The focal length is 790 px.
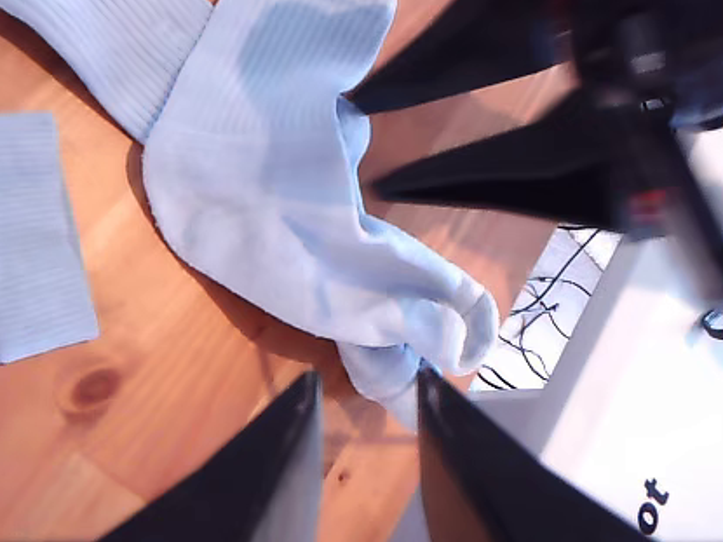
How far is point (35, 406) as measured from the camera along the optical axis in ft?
0.87

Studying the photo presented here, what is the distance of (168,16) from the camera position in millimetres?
293

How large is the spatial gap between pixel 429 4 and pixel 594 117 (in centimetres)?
17.9

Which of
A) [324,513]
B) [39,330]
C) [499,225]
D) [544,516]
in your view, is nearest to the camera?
[544,516]

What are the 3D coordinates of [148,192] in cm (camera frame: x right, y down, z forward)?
(-7.7, -2.8, 28.1)

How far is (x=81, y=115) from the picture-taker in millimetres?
278

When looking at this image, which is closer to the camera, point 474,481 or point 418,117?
point 474,481

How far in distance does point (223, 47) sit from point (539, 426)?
23.4 cm

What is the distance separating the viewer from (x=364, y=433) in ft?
1.11

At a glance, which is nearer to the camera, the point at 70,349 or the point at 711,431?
the point at 70,349

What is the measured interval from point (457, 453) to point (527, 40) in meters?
0.20

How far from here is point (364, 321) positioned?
30.2 cm

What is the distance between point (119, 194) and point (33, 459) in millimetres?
94

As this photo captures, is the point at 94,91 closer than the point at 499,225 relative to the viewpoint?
Yes

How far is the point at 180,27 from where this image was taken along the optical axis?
0.30 meters

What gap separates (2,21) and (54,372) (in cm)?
12.2

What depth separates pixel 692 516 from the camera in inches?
16.57

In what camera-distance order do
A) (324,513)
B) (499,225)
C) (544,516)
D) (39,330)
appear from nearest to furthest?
(544,516)
(39,330)
(324,513)
(499,225)

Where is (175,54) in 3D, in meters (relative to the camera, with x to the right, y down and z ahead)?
(-0.071, -0.082, 0.293)

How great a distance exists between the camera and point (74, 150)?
0.28 metres

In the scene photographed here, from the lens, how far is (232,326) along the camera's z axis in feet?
1.01

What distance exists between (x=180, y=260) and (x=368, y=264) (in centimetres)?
7.1

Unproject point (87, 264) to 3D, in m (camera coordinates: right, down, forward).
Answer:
(-0.097, -0.003, 0.277)
